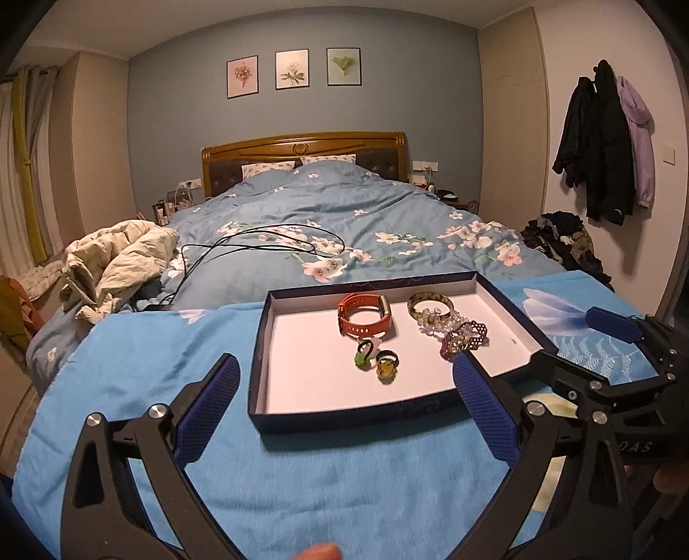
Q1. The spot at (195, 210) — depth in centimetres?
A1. 147 cm

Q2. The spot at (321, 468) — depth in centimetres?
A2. 16 cm

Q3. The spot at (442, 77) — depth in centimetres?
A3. 184 cm

